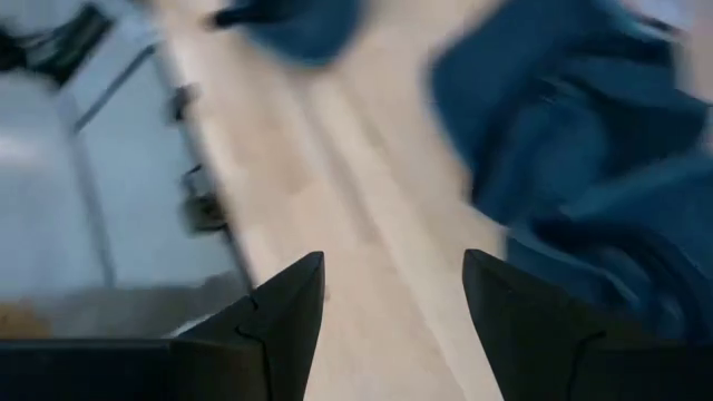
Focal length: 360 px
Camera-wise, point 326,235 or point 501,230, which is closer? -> point 501,230
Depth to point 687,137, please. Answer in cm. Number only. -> 25.0
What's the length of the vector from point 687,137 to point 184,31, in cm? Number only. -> 64.1
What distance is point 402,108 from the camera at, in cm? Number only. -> 39.1
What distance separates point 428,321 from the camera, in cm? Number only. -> 37.1
